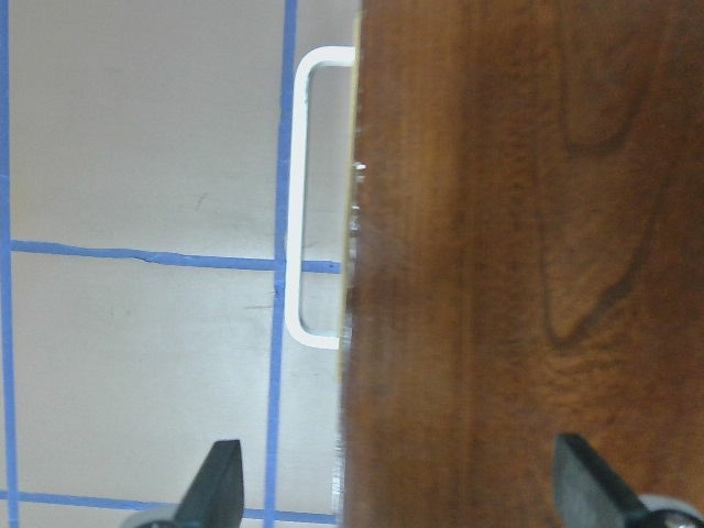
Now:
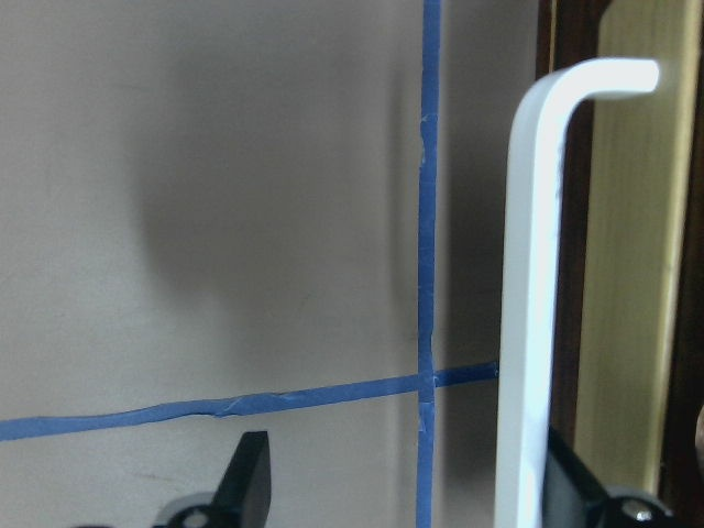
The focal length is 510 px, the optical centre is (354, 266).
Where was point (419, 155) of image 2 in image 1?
[280, 116]
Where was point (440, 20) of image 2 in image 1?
[298, 32]
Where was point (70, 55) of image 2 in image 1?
[88, 52]
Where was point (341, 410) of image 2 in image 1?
[222, 273]
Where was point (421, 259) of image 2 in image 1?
[279, 183]
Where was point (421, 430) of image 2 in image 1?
[275, 298]
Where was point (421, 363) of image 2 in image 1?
[276, 253]
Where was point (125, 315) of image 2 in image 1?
[103, 193]
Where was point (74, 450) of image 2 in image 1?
[71, 265]
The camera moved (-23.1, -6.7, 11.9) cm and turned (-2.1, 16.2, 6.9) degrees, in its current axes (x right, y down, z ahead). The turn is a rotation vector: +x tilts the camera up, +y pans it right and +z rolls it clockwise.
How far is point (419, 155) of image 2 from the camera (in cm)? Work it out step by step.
In image 1: (280, 116)
Lens distortion: small
Corrected for the turn = (280, 116) rotated by (2.1, -16.2, -6.9) degrees = (99, 101)
Shift in x = 99 − 419 = -320 px
Pixels from centre = 99 − 354 = -255 px
Depth = (focal length × move right − pixels from centre × move ahead) ÷ shift = (510 × (-23.1) − (-255) × 11.9) ÷ (-320) = (-11781 − (-3034.5)) ÷ (-320) = -8746.5 ÷ (-320) = 27.3 cm
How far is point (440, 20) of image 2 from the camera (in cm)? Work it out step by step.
In image 1: (298, 32)
Lens distortion: small
Corrected for the turn = (298, 32) rotated by (2.1, -16.2, -6.9) degrees = (108, 6)
Shift in x = 108 − 440 = -332 px
Pixels from centre = 108 − 354 = -246 px
Depth = (focal length × move right − pixels from centre × move ahead) ÷ shift = (510 × (-23.1) − (-246) × 11.9) ÷ (-332) = (-11781 − (-2927.4)) ÷ (-332) = -8853.6 ÷ (-332) = 26.7 cm
